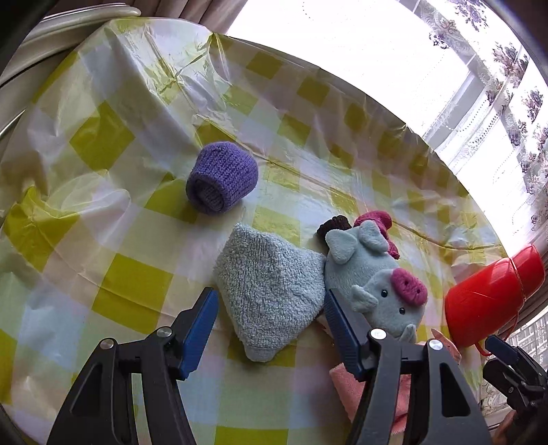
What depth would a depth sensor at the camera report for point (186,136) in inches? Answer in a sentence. Point (186,136) lies at roughly 8.7 inches from the camera.
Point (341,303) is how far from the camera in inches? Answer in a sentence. From the viewpoint of this photo, point (341,303) is 3.9 inches away.
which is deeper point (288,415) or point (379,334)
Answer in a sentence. From the camera's viewpoint, the farther of point (288,415) and point (379,334) is point (288,415).
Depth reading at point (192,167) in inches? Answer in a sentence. Point (192,167) is at a depth of 9.2 inches.
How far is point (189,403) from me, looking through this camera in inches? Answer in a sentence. Along the camera's viewing axis, point (189,403) is 4.1 inches out.
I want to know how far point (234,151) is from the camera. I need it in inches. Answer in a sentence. The camera is separated from point (234,151) by 7.6 inches.
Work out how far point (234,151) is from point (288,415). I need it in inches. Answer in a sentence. As the crow flies, point (234,151) to point (288,415) is 9.4 inches.
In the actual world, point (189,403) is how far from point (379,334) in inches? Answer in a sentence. The actual distance between point (189,403) and point (379,334) is close to 5.1 inches.
